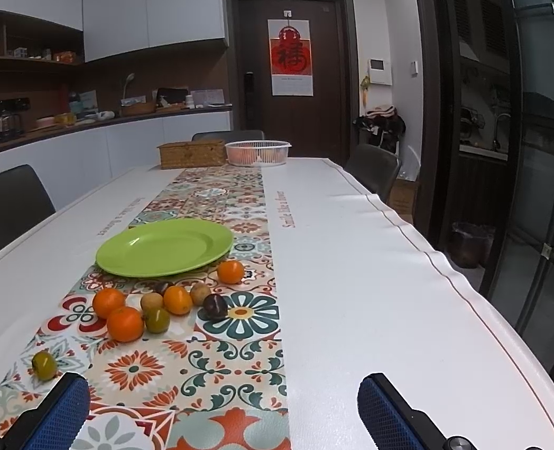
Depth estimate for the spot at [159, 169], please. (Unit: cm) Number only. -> 127.4
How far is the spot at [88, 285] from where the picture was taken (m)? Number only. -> 0.406
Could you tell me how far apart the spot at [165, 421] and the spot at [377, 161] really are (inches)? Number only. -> 35.7
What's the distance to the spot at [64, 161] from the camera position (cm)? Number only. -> 151.1
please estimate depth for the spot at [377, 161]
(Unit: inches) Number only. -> 37.4
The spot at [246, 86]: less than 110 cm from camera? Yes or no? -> No.
